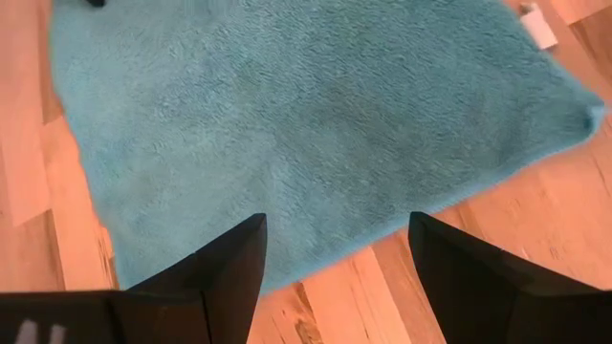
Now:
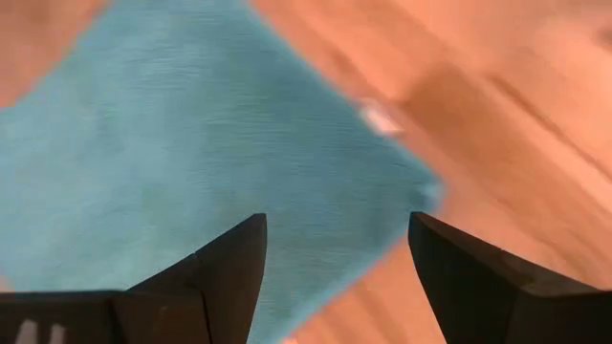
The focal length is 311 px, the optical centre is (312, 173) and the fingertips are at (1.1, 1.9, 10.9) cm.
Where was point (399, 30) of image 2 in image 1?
out of view
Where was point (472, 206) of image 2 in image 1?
out of view
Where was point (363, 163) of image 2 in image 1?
[504, 72]
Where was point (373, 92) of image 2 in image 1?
out of view
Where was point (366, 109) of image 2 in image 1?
[522, 12]
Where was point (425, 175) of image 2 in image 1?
[579, 95]
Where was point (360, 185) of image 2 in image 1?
[495, 96]
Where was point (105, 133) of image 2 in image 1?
out of view
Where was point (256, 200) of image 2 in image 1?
[370, 95]
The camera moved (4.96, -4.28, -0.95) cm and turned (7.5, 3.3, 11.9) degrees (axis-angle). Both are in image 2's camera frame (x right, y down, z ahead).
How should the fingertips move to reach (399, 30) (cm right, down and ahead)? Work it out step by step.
In image 1: out of view, so can't triangulate
Depth ~ 18.7 cm
Right of the camera = (x - centre x) * depth / focal length = (399 - 312) * 18.7 / 311 = 5.2 cm
Down from the camera = (y - centre y) * depth / focal length = (30 - 173) * 18.7 / 311 = -8.6 cm
From the fingertips = (right, down, depth) - fingertips = (5.2, -8.6, 18.7) - (1.1, 1.9, 10.9) = (4.1, -10.5, 7.8) cm
Between the fingers? no
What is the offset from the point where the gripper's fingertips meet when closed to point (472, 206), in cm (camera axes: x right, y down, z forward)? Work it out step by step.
In image 1: out of view, so can't triangulate
Depth ~ 15.9 cm
Right of the camera = (x - centre x) * depth / focal length = (472 - 312) * 15.9 / 311 = 8.2 cm
Down from the camera = (y - centre y) * depth / focal length = (206 - 173) * 15.9 / 311 = 1.7 cm
From the fingertips = (right, down, depth) - fingertips = (8.2, 1.7, 15.9) - (1.1, 1.9, 10.9) = (7.1, -0.2, 5.0) cm
Between the fingers? no
